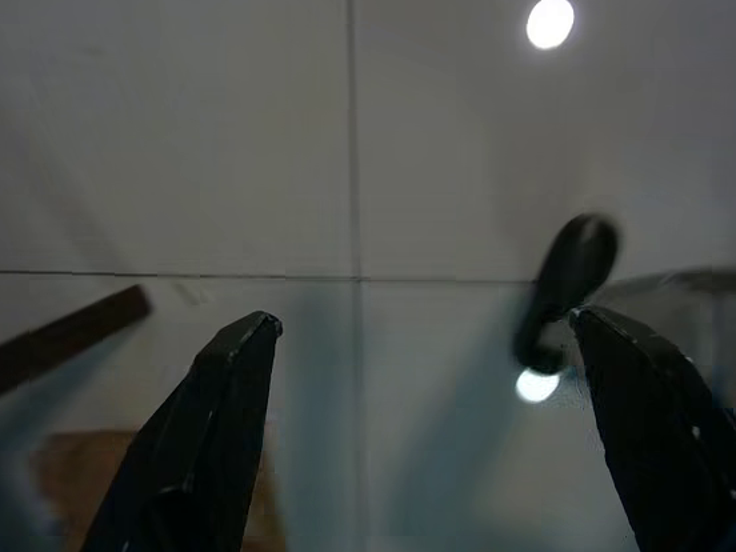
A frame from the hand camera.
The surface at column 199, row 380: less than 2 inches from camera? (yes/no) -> No.
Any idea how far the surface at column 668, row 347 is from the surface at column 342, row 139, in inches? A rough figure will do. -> 21
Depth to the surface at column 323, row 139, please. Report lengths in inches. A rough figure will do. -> 24
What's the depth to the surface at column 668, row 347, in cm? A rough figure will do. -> 9
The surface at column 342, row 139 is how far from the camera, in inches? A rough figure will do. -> 24
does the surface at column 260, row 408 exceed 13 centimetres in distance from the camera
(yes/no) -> No.
